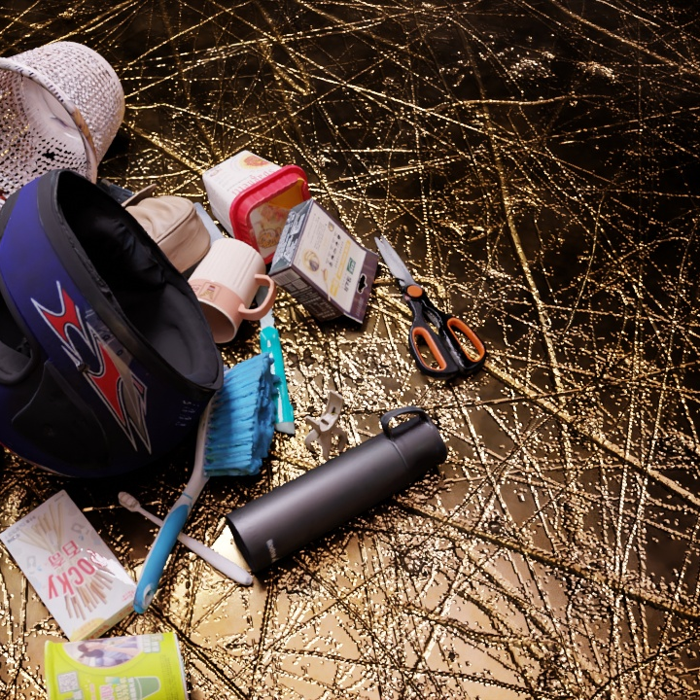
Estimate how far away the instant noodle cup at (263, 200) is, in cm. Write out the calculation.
Edges: (203, 173), (285, 223)
Actual span parallel to the image plane: about 12.6 cm
Span in pixels = sqrt((285 - 203)^2 + (223 - 173)^2) = 96 px
Focal length: about 890 px
Distance from the camera = focal length * actual span / span in pixels = 890 * 12.6 / 96 = 116.8 cm
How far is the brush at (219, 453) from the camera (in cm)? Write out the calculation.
Edges: (246, 360), (147, 608)
Actual span parallel to the image plane: about 28.9 cm
Span in pixels = sqrt((246 - 147)^2 + (608 - 360)^2) = 267 px
Distance from the camera = focal length * actual span / span in pixels = 890 * 28.9 / 267 = 96.3 cm
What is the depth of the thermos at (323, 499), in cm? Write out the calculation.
Edges: (239, 552), (435, 426)
Actual span parallel to the image plane: about 24.8 cm
Span in pixels = sqrt((435 - 239)^2 + (552 - 426)^2) = 233 px
Distance from the camera = focal length * actual span / span in pixels = 890 * 24.8 / 233 = 94.7 cm
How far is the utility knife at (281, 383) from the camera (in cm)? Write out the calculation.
Edges: (266, 313), (290, 435)
Actual span parallel to the image plane: about 15.1 cm
Span in pixels = sqrt((290 - 266)^2 + (435 - 313)^2) = 124 px
Distance from the camera = focal length * actual span / span in pixels = 890 * 15.1 / 124 = 108.4 cm
